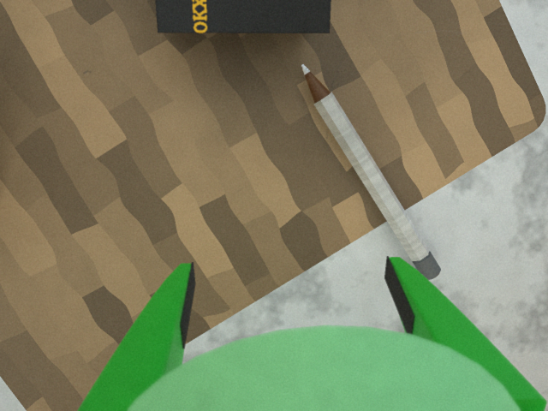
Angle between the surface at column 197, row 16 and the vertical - 76°
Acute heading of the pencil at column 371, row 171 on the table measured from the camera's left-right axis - 56°
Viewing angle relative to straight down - 11°
